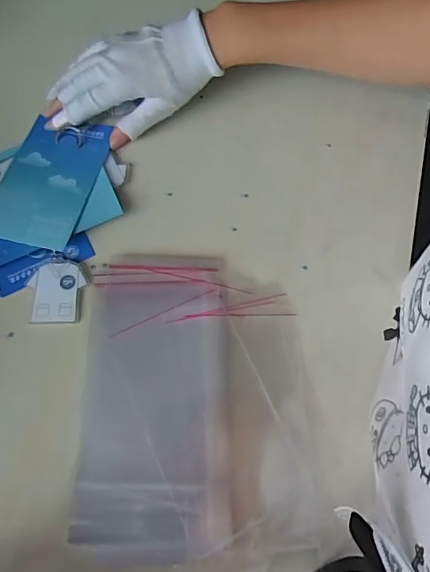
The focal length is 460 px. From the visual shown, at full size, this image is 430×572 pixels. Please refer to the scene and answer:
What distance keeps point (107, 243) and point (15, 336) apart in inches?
4.08

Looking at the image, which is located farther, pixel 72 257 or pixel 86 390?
pixel 72 257

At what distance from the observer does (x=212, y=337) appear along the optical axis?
36.1cm

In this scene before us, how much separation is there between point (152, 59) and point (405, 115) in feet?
0.806

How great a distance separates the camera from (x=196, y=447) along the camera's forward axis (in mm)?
340

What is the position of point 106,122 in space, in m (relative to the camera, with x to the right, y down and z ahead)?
(-0.104, -0.158, 0.437)

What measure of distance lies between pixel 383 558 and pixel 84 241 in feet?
1.009

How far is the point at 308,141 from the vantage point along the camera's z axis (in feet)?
1.397

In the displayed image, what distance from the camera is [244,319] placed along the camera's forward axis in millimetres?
365

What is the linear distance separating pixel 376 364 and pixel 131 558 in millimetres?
216

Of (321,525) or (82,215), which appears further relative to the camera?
(82,215)

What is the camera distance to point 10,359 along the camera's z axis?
0.370 meters

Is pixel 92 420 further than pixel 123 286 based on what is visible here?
No

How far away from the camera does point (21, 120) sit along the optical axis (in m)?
0.660

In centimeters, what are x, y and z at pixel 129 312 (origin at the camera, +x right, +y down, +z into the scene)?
(-6.8, 2.0, 36.7)

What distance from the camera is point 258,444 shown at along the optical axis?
340 millimetres

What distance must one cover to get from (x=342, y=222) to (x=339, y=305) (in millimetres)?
76

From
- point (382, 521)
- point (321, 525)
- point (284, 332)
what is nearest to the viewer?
point (382, 521)

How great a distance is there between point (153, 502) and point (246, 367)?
0.112 m

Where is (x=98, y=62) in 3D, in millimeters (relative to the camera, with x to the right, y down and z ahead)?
(-102, -196, 396)

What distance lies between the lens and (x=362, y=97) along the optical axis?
438mm

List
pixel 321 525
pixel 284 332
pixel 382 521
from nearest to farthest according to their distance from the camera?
pixel 382 521 → pixel 321 525 → pixel 284 332

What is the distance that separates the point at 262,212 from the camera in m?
0.401
